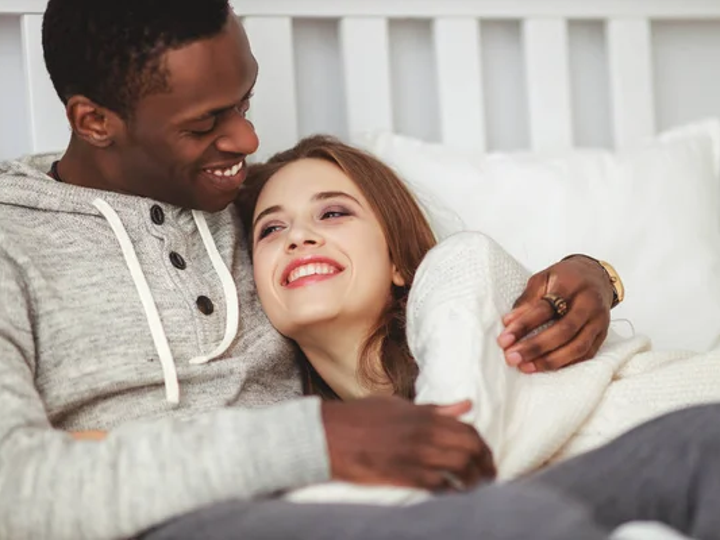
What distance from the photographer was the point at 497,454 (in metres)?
1.04

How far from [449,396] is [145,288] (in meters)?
0.40

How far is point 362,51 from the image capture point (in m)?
1.77

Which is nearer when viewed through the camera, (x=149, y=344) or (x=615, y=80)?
(x=149, y=344)

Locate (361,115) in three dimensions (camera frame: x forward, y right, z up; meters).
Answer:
(1.77, 0.00, 0.25)

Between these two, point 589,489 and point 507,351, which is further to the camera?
point 507,351

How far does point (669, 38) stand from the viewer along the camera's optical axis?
207 centimetres

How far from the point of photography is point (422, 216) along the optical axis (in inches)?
57.0

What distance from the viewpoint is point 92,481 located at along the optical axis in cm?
92

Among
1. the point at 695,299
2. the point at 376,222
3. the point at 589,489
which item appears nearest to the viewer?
the point at 589,489

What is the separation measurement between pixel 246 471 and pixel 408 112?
1.12 m

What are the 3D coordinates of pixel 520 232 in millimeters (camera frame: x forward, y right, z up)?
(1623, 239, 55)

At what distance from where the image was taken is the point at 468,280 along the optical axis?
1170 millimetres

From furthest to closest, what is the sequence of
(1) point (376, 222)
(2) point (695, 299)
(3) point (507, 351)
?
(2) point (695, 299) → (1) point (376, 222) → (3) point (507, 351)

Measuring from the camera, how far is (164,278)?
127cm

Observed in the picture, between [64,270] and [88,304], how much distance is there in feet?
0.16

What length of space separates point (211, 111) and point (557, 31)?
86 centimetres

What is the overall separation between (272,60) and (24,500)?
3.12 ft

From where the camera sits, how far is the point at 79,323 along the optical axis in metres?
1.19

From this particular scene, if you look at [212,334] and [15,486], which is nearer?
[15,486]

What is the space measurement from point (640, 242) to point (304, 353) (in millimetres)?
574

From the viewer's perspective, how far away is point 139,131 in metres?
1.25

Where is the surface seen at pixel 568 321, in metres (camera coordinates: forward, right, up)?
(1.19, 0.23, -0.06)
